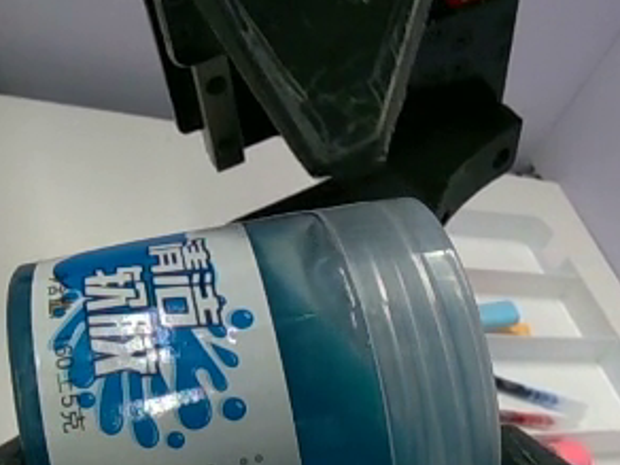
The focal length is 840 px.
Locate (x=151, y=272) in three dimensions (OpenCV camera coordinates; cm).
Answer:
(-2.4, 0.6, 12.7)

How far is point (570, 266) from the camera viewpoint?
2.705 ft

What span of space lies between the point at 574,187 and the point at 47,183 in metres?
0.602

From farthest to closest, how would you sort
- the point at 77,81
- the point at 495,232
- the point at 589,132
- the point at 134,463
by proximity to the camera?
the point at 589,132
the point at 495,232
the point at 77,81
the point at 134,463

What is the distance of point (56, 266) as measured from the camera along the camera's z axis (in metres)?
0.130

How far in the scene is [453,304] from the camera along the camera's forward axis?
0.405 feet

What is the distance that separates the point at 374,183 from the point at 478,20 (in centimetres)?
5.3

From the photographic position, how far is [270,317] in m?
0.120

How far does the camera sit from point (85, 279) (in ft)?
0.412

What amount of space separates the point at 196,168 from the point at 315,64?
0.634 m

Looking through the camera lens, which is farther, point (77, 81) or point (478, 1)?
point (77, 81)

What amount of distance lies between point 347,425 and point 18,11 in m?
0.709

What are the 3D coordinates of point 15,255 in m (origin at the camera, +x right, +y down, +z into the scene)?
(-0.215, 0.018, 0.610)

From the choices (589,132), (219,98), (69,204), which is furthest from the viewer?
(589,132)

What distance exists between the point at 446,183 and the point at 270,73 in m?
0.117

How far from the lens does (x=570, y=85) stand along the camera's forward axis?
3.237ft

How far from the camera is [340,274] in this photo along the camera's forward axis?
4.88 inches

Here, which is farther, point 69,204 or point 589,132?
point 589,132

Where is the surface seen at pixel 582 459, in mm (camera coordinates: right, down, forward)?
(209, 174, 622)

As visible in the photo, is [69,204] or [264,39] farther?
[69,204]

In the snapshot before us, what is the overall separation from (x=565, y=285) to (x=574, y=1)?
0.305 metres

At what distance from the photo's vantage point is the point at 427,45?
238 mm

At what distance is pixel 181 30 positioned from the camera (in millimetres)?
198
